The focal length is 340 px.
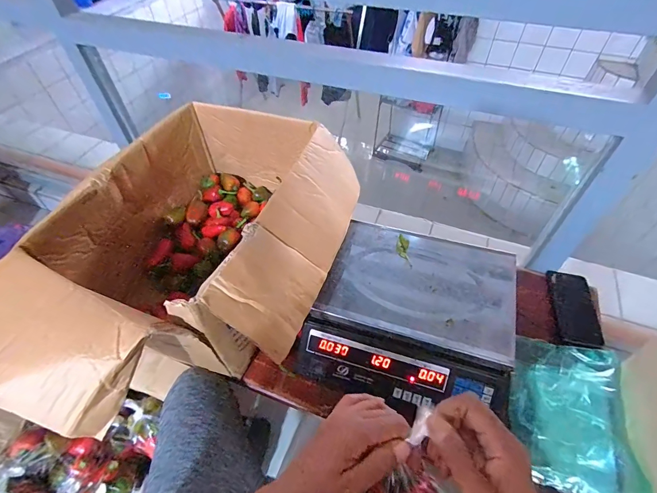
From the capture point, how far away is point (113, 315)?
1.408 feet

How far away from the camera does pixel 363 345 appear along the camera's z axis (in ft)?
1.926

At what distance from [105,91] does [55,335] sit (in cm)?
76.8

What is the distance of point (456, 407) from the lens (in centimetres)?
28.0

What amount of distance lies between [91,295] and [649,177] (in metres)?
2.366

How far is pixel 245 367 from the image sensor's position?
0.613 m

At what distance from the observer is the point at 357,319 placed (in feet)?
1.948

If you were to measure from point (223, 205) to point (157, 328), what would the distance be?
16.72 inches

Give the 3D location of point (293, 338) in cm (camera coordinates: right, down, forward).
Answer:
(-5.2, 13.5, 50.4)

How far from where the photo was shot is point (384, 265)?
0.648 meters

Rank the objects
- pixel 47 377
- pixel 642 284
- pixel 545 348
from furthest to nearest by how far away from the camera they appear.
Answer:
pixel 642 284
pixel 545 348
pixel 47 377

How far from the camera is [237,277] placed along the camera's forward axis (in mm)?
462

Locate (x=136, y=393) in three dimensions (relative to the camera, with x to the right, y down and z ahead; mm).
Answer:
(-407, 313, 732)

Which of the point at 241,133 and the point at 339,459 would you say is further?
the point at 241,133

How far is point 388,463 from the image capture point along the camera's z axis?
279 mm

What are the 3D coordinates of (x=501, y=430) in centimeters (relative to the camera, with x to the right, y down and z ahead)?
(13.5, 14.3, 26.8)

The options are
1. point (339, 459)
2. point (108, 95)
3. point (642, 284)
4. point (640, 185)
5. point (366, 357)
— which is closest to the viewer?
point (339, 459)

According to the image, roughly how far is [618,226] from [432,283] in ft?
6.374

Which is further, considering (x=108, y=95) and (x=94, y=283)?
(x=108, y=95)

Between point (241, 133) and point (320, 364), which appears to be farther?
point (241, 133)

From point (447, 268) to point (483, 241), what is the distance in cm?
68.3

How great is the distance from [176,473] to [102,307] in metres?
0.250

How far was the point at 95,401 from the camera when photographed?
1.322ft
